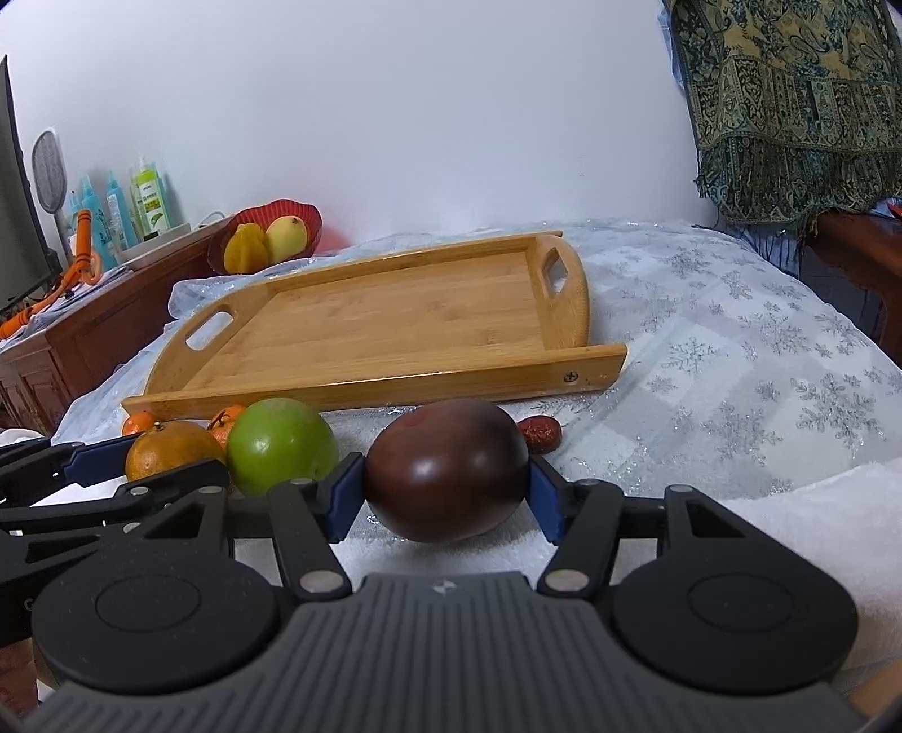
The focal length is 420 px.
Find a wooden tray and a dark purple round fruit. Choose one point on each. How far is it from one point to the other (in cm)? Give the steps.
Wooden tray: pixel (471, 319), depth: about 31.5 cm
Dark purple round fruit: pixel (449, 469), depth: about 11.8 cm
Offset in the image plane: about 6.5 cm
Depth offset = 31.5 - 11.8 = 19.7 cm
Total distance = sqrt(offset in the image plane^2 + depth offset^2) = sqrt(6.5^2 + 19.7^2) = 20.7 cm
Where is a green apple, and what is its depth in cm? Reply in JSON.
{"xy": [280, 438], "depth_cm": 17.9}
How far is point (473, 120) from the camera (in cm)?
65.9
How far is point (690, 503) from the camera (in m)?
0.079
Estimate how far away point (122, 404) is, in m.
0.280
